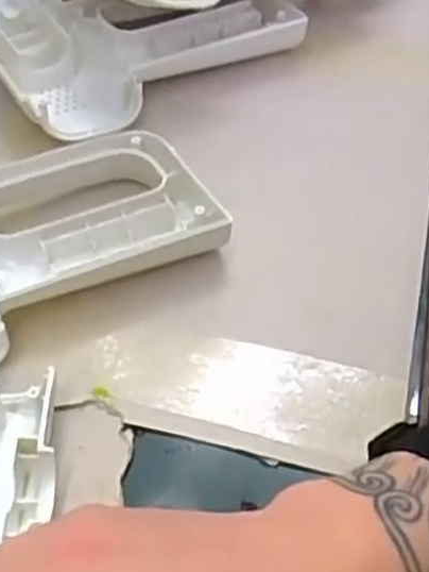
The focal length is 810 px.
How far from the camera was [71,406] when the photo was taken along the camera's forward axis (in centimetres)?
35.4

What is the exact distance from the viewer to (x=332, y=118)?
0.493 meters

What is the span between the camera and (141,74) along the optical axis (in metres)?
0.476

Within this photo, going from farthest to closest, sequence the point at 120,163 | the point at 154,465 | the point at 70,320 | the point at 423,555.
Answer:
the point at 120,163
the point at 70,320
the point at 154,465
the point at 423,555

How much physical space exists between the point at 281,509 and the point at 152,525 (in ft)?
0.145

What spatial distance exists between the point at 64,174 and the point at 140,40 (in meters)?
0.116

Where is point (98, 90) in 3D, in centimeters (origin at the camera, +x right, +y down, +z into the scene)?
(-7.0, -11.7, 48.1)

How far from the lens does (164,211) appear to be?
404mm

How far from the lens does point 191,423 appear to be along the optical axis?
34.9 cm

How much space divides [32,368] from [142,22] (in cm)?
25.1

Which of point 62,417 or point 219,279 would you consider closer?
point 62,417

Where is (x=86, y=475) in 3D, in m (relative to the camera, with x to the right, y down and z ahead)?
(-0.054, 0.079, 0.335)

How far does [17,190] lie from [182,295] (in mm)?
103

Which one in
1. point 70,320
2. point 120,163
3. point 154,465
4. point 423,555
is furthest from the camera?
point 120,163

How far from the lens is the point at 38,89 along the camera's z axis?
0.495 meters

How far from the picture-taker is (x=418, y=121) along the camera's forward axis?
0.486 metres

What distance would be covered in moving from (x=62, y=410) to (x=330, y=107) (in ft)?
0.857

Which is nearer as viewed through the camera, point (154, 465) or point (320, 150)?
point (154, 465)

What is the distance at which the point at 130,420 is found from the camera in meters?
0.349

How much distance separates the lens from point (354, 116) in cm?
49.3

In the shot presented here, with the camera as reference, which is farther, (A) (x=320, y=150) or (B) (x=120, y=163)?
(A) (x=320, y=150)

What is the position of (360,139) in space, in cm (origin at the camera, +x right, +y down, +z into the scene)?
(8.6, -8.6, 48.4)

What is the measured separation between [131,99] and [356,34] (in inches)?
6.96
